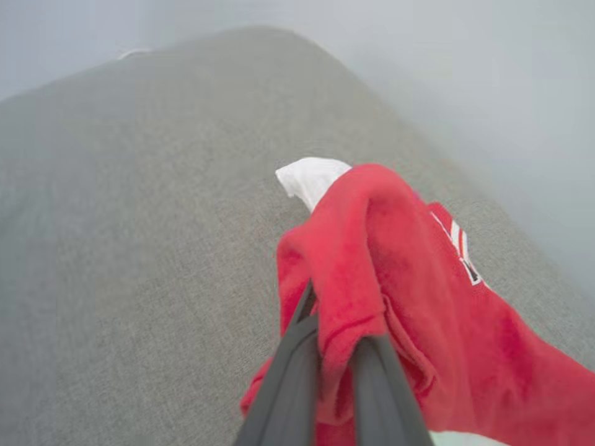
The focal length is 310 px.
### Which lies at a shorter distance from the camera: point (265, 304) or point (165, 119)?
The closer one is point (265, 304).

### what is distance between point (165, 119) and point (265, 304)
approx 238 mm

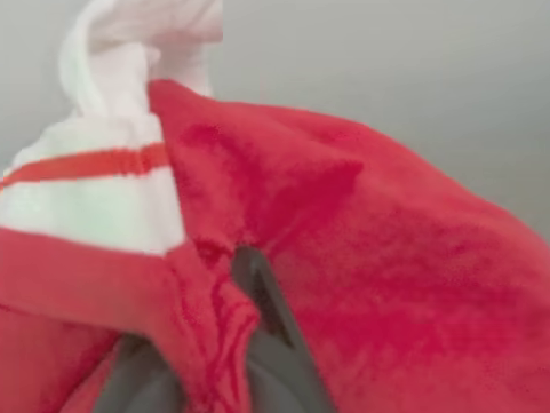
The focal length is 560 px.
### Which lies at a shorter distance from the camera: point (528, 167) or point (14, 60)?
The closer one is point (528, 167).

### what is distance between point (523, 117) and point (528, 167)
approx 249 mm

